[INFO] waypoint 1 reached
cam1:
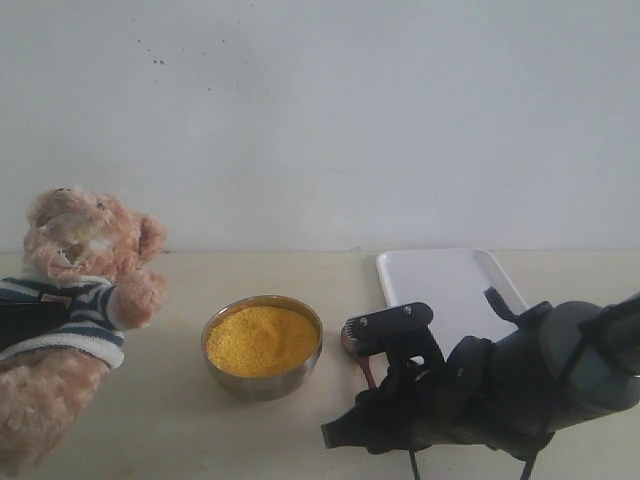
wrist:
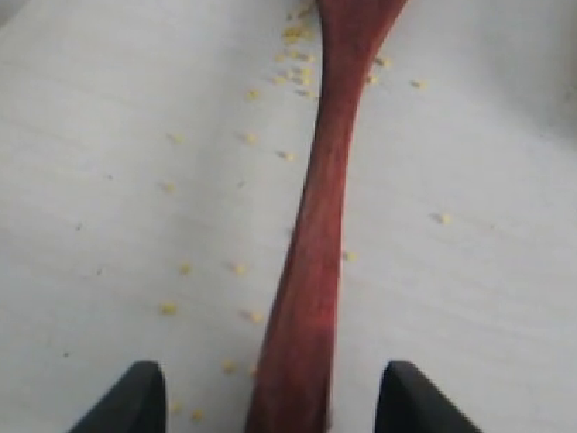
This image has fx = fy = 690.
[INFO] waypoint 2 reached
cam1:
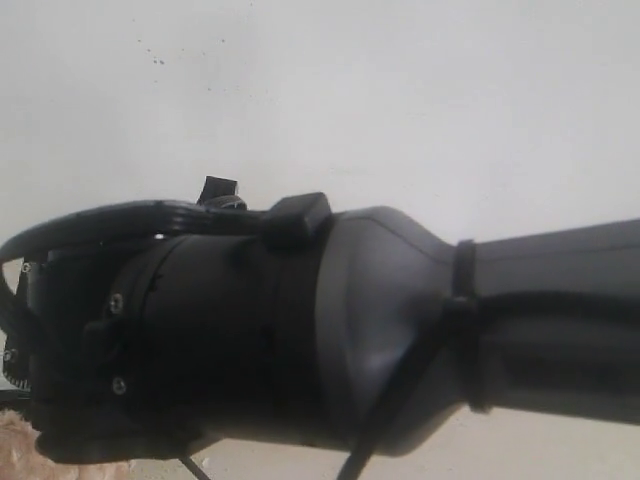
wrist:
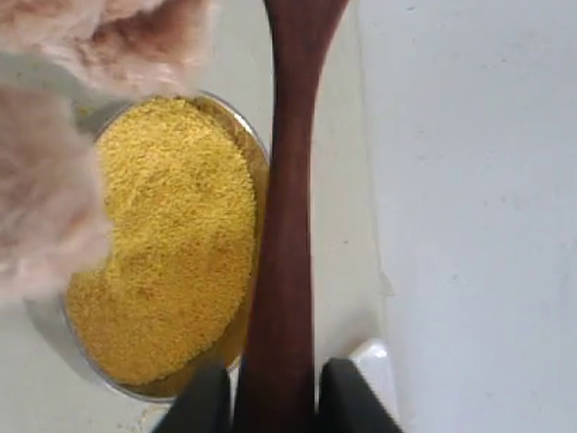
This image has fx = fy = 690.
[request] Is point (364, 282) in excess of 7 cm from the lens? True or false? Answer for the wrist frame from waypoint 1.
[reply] true
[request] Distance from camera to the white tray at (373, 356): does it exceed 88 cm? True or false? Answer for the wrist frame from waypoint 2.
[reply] false
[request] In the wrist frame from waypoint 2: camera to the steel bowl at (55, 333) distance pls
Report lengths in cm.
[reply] Somewhere near 27.4 cm.
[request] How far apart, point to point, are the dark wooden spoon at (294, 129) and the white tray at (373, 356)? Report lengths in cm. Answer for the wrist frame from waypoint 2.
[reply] About 48.0 cm.
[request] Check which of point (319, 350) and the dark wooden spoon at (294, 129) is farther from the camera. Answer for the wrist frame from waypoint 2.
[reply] The farther one is point (319, 350).
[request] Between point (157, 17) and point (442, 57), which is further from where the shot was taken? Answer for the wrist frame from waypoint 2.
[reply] Point (442, 57), I'd say.
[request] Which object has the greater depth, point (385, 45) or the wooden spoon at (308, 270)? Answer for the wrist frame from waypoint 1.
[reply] That's point (385, 45).
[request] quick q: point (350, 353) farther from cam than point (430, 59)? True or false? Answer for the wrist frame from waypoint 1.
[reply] false
